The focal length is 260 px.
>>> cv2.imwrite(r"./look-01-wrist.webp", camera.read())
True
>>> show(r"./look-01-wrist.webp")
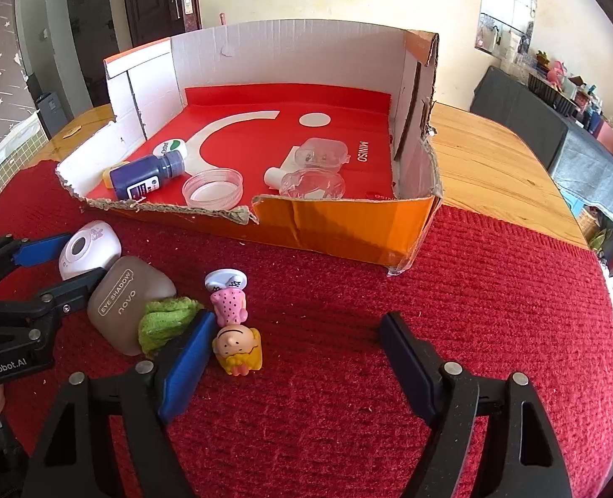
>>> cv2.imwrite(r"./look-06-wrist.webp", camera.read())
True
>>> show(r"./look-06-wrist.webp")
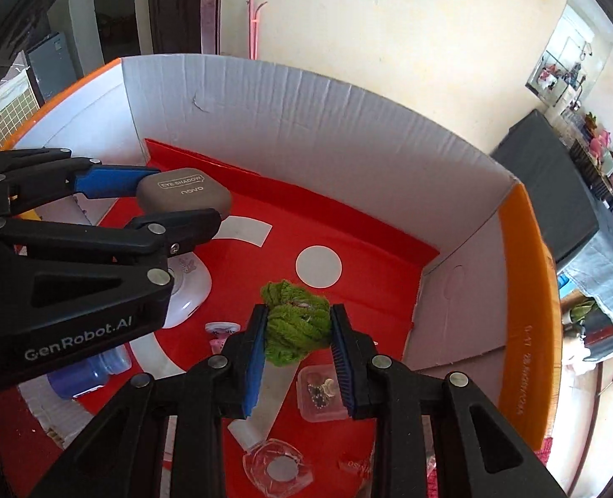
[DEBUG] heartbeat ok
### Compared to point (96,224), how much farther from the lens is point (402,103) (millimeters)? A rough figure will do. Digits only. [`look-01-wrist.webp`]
65

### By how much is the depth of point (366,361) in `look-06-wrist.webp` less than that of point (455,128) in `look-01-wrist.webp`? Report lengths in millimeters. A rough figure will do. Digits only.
177

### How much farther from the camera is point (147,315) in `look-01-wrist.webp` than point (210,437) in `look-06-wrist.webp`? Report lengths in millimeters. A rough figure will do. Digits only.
47

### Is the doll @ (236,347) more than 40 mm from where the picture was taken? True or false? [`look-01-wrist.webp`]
true

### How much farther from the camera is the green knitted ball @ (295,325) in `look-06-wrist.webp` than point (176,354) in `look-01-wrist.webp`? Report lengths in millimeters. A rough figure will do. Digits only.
29

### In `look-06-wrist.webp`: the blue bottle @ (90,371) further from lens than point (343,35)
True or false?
false

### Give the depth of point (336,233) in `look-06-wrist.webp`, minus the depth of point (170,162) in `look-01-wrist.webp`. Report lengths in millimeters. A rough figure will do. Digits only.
44

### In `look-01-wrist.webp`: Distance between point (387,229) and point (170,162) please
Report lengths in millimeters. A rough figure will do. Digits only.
146

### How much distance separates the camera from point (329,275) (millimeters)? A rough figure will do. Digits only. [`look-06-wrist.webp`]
180

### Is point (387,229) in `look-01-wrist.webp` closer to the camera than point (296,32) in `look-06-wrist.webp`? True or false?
true

